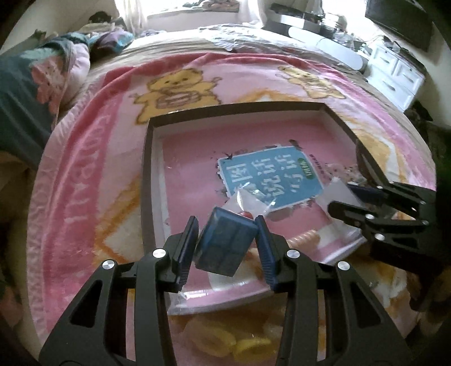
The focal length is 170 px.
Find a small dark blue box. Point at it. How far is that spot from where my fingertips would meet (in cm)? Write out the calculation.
Where the fingertips would meet: pixel (224, 224), depth ≈ 13.1 cm
Small dark blue box: pixel (227, 235), depth ≈ 10.0 cm
Ahead = object depth - fingertip depth = 10.0 - 13.1 = -3.1 cm
Right of the fingertips ≈ 0.2 cm
Down from the fingertips ≈ -0.1 cm
Straight-line distance = √(ahead² + right² + down²) = √((-3.1)² + 0.2² + (-0.1)²) = 3.1 cm
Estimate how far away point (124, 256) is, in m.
0.146
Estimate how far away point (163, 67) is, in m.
0.388
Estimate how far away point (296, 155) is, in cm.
22.4
